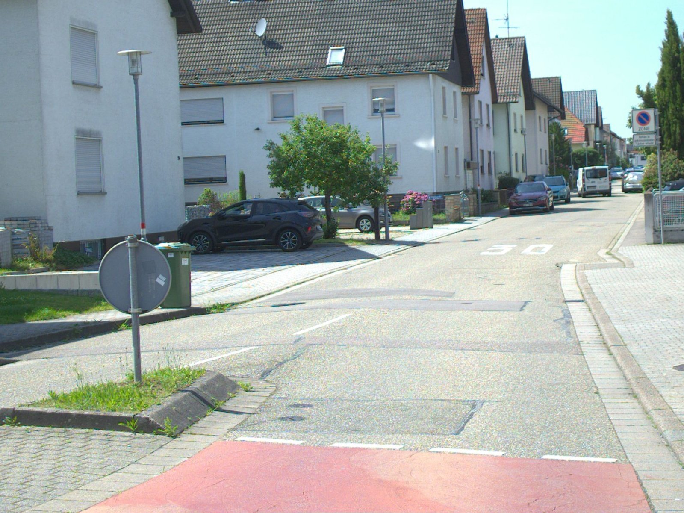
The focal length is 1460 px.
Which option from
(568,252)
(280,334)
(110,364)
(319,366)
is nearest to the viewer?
(319,366)

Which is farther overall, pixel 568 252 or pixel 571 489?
pixel 568 252

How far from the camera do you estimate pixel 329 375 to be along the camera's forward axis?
14041 millimetres

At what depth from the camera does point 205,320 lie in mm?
22711

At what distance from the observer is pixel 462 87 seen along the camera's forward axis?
72.1m

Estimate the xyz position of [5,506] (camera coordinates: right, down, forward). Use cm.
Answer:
(-186, 138, 813)

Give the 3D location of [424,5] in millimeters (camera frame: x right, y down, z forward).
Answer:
(3989, -12058, 70771)

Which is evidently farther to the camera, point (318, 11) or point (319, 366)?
point (318, 11)

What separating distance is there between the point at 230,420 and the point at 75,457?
195 cm

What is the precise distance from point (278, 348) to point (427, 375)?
309cm

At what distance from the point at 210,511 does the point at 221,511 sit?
0.07 meters

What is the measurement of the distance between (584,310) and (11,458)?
1345 cm

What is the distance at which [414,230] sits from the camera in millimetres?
51863

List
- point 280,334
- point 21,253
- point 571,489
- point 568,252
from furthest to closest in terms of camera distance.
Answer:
point 568,252, point 21,253, point 280,334, point 571,489

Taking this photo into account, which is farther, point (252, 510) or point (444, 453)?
point (444, 453)

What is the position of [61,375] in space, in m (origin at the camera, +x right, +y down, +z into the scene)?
(-2.95, 1.24, 15.39)

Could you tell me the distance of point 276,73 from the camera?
69.1 metres

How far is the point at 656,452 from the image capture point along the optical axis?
9.90m

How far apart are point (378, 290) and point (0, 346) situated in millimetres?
9581

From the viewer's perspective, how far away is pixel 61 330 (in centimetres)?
2045

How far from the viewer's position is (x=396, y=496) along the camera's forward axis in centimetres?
843

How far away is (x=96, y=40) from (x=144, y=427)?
29.4 metres

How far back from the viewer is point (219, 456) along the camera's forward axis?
9.74m
